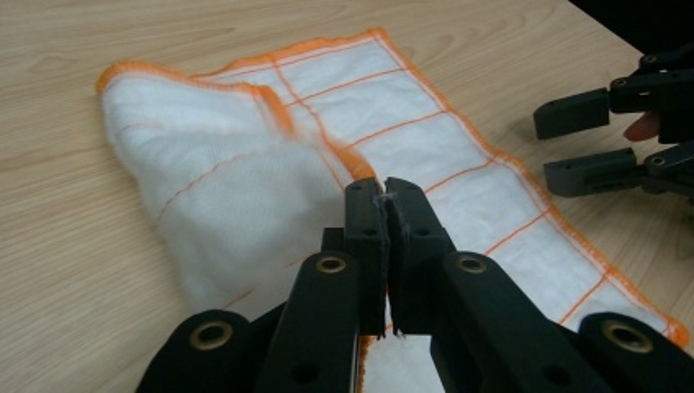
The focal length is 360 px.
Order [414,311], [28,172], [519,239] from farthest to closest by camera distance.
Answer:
[519,239], [28,172], [414,311]

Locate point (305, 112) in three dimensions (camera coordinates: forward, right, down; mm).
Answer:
(210, -25, -50)

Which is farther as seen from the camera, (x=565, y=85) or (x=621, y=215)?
(x=565, y=85)

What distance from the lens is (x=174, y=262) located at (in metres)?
0.145

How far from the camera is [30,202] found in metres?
0.145

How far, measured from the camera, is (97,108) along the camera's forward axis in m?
0.177

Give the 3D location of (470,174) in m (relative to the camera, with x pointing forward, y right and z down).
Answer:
(0.213, 0.074, -0.014)

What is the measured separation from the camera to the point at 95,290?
0.133 meters

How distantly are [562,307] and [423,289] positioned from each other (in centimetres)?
13.8

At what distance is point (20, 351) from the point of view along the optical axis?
118 millimetres

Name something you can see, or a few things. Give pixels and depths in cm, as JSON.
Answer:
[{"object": "cloth", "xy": [457, 154], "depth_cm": 21.9}]

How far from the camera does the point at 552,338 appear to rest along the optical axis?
0.169ft

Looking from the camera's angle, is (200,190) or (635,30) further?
(635,30)

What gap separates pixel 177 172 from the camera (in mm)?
154

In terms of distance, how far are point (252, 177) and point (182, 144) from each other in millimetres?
36

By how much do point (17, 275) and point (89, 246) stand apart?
0.023m

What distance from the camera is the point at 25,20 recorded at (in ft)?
0.649

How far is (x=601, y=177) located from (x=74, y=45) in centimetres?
29.5
